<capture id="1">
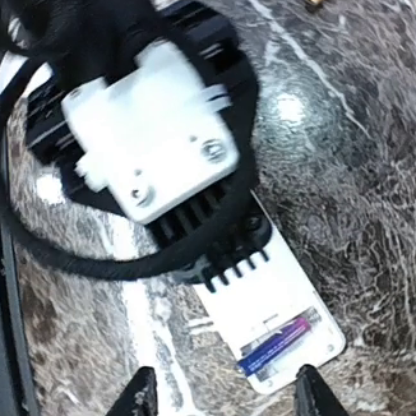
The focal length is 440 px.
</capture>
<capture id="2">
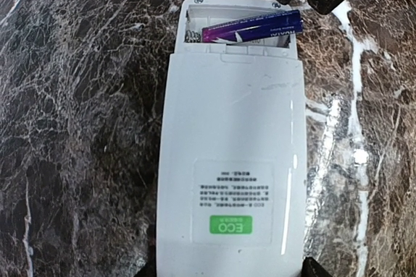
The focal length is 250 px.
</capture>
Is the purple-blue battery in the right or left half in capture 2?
Right.
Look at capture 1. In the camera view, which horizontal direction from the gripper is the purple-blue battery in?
Right.
